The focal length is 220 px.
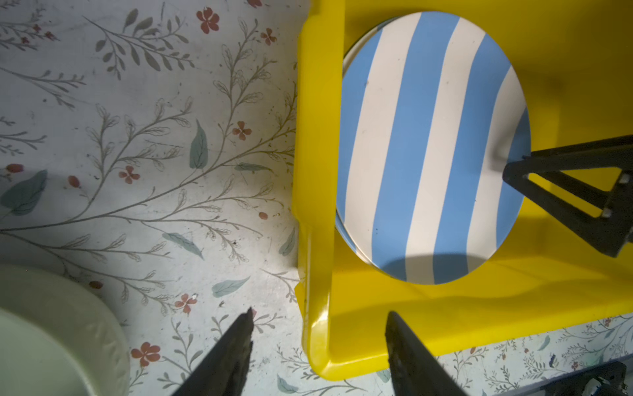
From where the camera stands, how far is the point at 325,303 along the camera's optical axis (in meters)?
0.112

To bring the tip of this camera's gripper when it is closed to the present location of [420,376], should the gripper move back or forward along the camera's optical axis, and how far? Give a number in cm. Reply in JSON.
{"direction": "back", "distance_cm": 3.1}

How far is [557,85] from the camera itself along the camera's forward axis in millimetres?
277

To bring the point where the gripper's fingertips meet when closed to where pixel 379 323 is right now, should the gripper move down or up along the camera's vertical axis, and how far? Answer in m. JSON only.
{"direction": "down", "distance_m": 0.025}

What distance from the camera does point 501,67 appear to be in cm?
19.2

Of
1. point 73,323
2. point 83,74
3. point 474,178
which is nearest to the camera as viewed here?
point 73,323

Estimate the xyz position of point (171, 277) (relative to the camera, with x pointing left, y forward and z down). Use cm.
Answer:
(11.7, 17.9, 6.0)

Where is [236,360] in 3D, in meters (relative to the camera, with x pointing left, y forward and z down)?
(0.028, 0.077, 0.053)

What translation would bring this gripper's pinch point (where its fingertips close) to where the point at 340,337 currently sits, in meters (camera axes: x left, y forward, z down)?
(-0.014, 0.036, 0.025)

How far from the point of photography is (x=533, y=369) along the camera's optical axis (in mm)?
323

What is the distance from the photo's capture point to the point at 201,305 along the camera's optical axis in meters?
0.187

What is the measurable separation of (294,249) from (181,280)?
0.094 meters

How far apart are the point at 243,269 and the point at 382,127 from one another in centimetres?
15.9

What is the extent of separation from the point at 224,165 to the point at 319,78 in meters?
0.115

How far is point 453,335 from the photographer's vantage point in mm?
139

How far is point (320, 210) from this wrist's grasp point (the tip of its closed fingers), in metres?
0.047

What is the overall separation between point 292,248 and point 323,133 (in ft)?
0.414

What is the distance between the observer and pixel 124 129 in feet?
0.528

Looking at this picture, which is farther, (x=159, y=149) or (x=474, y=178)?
(x=474, y=178)

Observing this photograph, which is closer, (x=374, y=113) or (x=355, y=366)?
(x=355, y=366)

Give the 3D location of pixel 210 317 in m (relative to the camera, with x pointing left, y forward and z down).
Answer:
(0.091, 0.190, 0.095)

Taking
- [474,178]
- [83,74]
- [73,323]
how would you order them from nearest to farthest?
[73,323] → [83,74] → [474,178]

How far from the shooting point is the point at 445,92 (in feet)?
0.600

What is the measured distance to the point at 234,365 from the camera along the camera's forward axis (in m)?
0.076

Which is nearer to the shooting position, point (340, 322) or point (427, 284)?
point (340, 322)

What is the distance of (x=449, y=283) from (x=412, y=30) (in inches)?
7.79

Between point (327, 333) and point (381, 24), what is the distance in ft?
0.625
